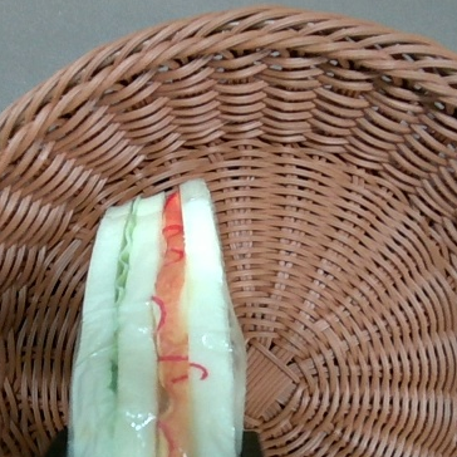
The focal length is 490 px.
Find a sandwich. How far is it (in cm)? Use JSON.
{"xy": [157, 406], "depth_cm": 13.6}
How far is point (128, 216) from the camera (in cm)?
19.3
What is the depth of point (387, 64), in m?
0.172
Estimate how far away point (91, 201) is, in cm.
21.6
